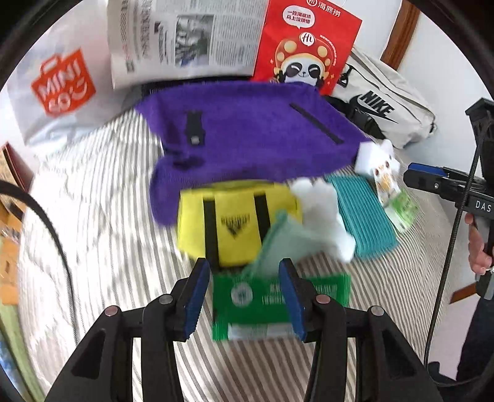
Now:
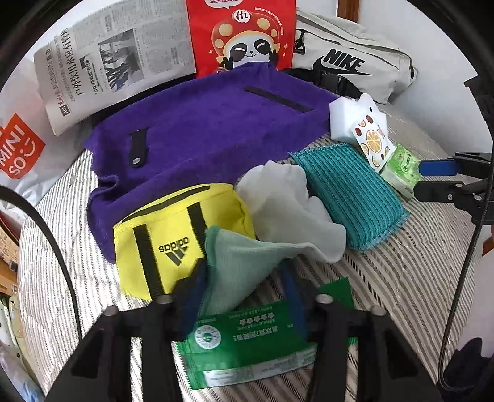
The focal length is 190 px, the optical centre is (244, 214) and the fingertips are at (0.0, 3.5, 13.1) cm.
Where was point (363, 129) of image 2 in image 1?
[380, 171]
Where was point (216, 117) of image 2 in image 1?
[267, 123]
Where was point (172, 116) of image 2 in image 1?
[225, 109]
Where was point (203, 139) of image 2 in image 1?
[256, 141]
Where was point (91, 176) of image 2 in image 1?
[138, 139]
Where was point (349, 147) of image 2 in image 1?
[366, 182]
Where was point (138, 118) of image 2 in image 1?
[194, 101]
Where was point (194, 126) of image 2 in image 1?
[248, 127]
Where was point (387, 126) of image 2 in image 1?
[398, 174]
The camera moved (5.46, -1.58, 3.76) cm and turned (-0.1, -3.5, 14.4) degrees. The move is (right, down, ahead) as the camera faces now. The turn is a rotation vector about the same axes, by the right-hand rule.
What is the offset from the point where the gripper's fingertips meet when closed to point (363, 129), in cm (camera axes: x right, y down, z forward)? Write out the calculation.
In image 1: (380, 171)
Lens distortion: too large to triangulate
Depth by eye ≈ 16.8 cm
Right of the camera ≈ 13.5 cm
Down from the camera ≈ -9.7 cm
From the fingertips = (right, down, depth) - fingertips = (13.5, -9.7, 16.8) - (0.0, 3.5, 13.1) = (13.5, -13.2, 3.7) cm
Between the fingers? no
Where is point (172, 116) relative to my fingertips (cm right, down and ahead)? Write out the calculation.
In image 1: (225, 109)
Lens distortion: too large to triangulate
Depth by eye ≈ 24.8 cm
Right of the camera ≈ -11.0 cm
Down from the camera ≈ -15.1 cm
From the fingertips = (right, down, depth) - fingertips = (-11.0, -15.1, 24.8) - (0.0, 3.5, 13.1) = (-11.0, -18.6, 11.7) cm
Between the fingers? no
